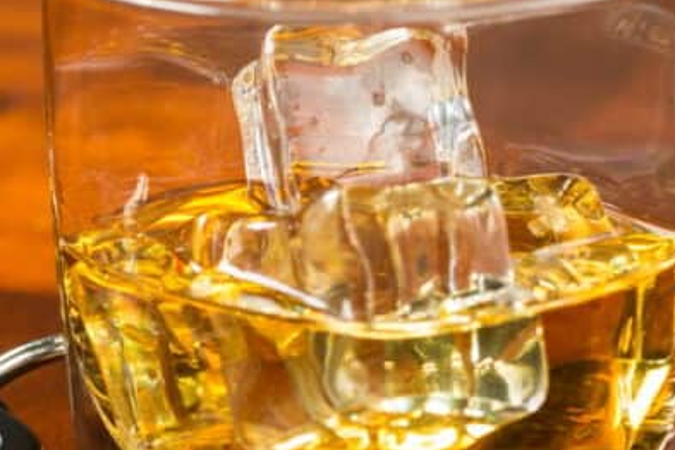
[INFO] the ice cube at pixel (354, 109) longest dimension (centimeters): 2.8
[INFO] the glass of whiskey at pixel (378, 255) depth from viewpoint (centimeters): 39.9
